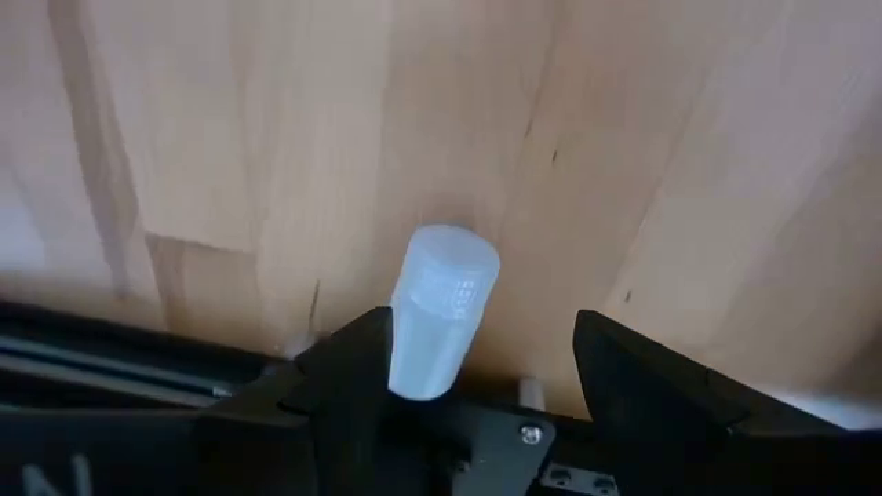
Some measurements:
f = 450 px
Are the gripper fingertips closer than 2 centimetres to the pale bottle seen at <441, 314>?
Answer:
No.
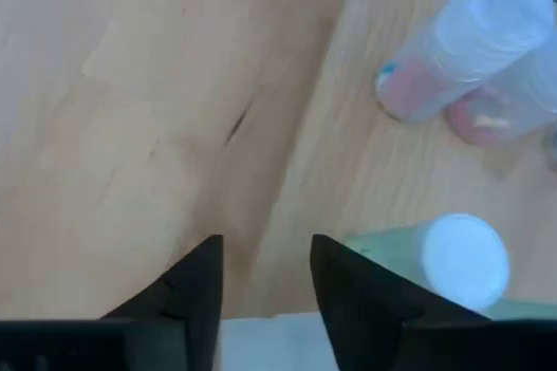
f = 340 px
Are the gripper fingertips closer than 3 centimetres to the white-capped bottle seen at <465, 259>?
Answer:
No.
